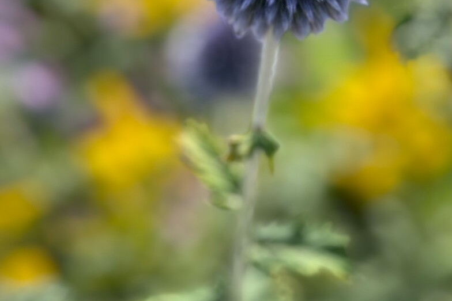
would the purple blurred flower seen at (213,60) be more than 2 inches across
Answer:
No
Give your best guess for how wide the blurred pink flower seen at (37,86) is. Answer in inches.
Answer:
1.0
For the log: distance between the purple blurred flower seen at (213,60) and the blurred pink flower seen at (37,86), in inches?
Answer:
4.2
